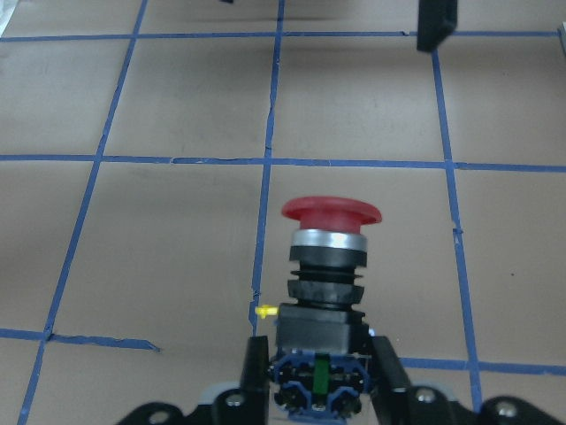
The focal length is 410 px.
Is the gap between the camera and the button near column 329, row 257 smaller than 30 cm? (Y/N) Y
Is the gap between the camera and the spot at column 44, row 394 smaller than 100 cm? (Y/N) Y
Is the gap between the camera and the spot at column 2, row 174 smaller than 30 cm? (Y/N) N
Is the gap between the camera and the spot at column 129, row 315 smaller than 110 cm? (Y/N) Y
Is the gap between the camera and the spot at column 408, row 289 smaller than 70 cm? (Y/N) Y
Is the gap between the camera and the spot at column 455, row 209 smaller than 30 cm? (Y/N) N
